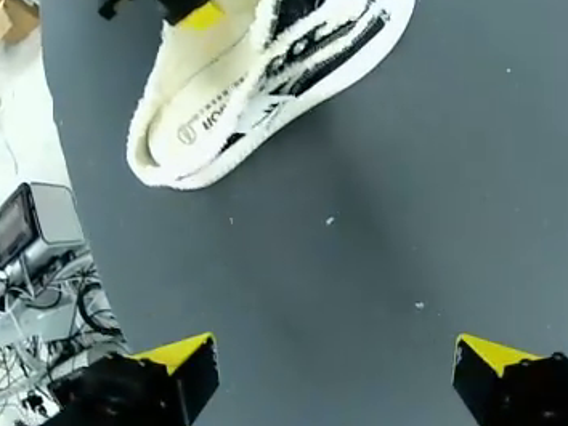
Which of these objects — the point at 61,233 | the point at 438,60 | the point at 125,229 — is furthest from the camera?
the point at 61,233

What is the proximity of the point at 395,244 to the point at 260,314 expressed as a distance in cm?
11.7

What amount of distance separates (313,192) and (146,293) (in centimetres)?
16.9

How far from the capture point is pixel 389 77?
24.5cm

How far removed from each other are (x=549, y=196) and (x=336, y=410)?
258 millimetres

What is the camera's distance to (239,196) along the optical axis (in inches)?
10.29

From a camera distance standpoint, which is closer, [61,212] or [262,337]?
[262,337]

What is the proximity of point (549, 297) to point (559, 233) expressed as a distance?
0.188ft

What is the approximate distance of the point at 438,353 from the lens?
0.233 meters

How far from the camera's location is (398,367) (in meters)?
0.238

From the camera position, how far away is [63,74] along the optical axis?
0.996 feet

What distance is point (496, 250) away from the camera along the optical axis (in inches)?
8.97

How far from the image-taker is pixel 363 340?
243 mm

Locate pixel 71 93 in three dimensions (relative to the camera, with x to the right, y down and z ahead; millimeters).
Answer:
(-237, -127, 299)

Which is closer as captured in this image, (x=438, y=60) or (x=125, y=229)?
(x=438, y=60)

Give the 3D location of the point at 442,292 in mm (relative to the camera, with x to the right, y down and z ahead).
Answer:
(120, 62, 235)

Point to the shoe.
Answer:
(279,61)

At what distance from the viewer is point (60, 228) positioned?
0.909 m
